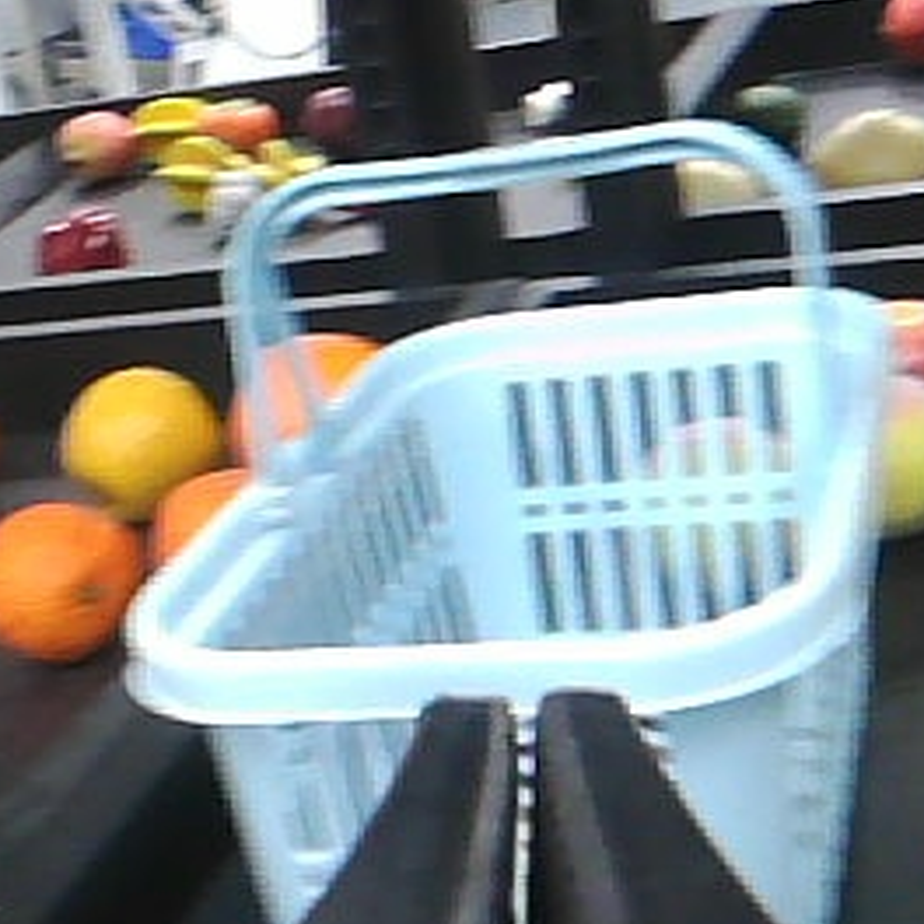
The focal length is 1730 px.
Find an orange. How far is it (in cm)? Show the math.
Position in the image: (54, 575)
Edge pixels: (16, 649), (87, 508)
Apparent size = √((87 - 16)² + (649 - 508)²) = 158 px
Physical size ≈ 7.1 cm
Depth = focal length · physical size / apparent size = 1730 · 7.1 / 158 = 77.7 cm
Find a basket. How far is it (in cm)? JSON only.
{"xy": [582, 495], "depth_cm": 68.8}
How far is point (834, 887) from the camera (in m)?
0.56
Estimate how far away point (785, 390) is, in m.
0.65
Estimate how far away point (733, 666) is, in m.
0.41
